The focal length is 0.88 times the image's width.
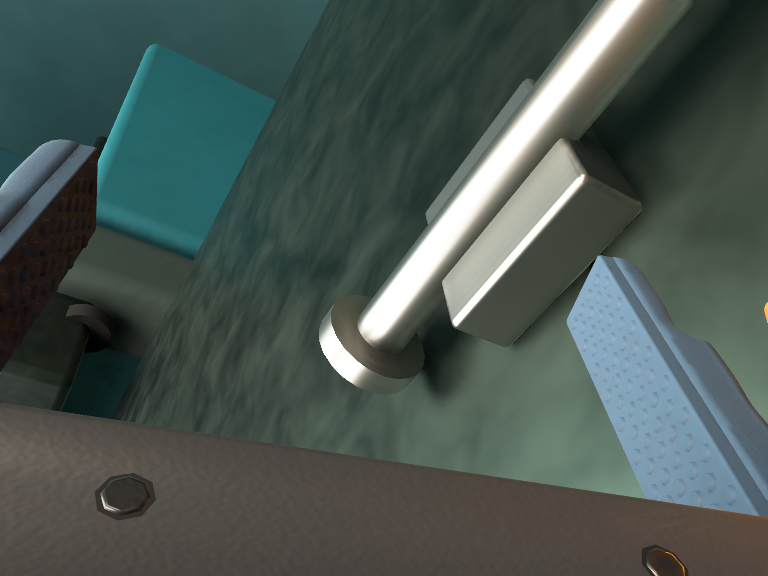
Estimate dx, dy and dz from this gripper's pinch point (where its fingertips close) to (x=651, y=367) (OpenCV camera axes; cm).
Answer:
(5.7, 2.5, -2.5)

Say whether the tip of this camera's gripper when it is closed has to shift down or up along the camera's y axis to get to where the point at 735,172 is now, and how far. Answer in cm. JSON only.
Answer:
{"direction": "up", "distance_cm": 2.5}

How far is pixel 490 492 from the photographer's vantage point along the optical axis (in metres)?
0.07

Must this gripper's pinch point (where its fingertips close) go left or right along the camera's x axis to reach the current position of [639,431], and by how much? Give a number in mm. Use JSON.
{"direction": "right", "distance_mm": 55}

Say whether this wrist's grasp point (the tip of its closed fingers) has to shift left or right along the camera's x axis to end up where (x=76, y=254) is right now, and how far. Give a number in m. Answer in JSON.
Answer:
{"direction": "left", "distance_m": 0.055}

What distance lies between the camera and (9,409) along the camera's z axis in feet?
0.20

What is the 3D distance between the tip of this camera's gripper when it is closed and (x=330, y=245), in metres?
0.38

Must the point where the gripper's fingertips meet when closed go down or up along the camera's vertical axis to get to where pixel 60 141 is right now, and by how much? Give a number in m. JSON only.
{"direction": "up", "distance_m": 0.019}

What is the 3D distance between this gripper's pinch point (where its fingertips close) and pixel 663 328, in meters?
0.07

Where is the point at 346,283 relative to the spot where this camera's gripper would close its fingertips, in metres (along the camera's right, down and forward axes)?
(-0.019, 0.007, 0.317)

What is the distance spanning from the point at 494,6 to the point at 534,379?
0.841 feet

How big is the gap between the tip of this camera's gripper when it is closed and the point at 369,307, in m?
0.16

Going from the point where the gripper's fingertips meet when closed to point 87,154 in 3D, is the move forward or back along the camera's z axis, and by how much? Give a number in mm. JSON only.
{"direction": "back", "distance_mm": 19}

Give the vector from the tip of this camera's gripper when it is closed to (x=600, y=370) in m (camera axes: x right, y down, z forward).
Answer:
(0.053, 0.028, -0.007)

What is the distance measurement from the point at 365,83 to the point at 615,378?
505 mm

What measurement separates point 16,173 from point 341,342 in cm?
19.4

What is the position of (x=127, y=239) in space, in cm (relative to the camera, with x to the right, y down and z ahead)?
(-51.6, -9.7, 135.9)

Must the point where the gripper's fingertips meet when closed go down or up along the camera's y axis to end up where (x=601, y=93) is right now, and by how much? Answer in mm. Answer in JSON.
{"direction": "up", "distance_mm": 57}

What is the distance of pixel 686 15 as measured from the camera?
0.25m

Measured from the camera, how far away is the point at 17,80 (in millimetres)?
3478
